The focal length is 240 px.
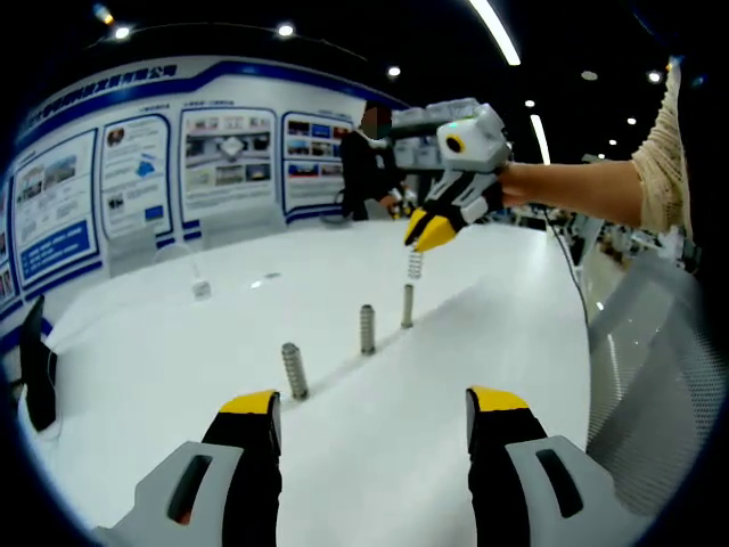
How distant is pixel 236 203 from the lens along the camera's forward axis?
1.850 m

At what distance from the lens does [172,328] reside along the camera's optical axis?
0.287 meters

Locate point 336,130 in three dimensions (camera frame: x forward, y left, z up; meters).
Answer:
(2.383, 0.364, 1.703)

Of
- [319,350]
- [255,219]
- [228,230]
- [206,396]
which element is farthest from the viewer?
[255,219]

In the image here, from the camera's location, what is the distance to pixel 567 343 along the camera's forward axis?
0.238 metres

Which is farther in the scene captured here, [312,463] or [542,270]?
[542,270]

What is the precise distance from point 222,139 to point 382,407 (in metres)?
2.284

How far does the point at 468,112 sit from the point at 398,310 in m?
2.550

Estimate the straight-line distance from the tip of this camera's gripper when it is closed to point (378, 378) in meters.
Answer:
0.115

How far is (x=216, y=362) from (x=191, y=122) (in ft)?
7.169

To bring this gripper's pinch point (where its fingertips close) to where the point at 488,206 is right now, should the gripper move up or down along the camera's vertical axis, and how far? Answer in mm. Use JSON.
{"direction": "up", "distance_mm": 144}

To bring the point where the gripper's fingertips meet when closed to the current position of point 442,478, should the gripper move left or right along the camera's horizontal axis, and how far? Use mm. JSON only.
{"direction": "right", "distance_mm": 47}

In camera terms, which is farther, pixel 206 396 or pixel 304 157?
pixel 304 157

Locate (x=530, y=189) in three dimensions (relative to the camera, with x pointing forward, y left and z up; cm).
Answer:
(25.1, -21.3, 11.8)

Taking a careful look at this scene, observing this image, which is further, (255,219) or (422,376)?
(255,219)

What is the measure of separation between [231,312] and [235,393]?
7.54 inches

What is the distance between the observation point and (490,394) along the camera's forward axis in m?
0.091

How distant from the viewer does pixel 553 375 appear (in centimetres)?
19.3

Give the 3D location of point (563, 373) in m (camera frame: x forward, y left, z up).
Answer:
(0.192, -0.219, -0.106)

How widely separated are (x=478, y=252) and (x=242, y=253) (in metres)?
0.782

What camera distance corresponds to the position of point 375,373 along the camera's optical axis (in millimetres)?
232

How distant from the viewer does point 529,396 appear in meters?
0.176

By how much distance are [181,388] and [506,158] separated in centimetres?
46.0

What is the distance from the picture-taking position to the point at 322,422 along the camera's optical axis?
0.565ft

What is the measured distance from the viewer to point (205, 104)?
4.286 feet

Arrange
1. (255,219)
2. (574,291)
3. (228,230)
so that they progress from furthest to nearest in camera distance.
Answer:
1. (255,219)
2. (228,230)
3. (574,291)

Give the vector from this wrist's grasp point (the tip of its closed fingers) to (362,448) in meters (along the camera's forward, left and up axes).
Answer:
(0.033, 0.008, -0.067)
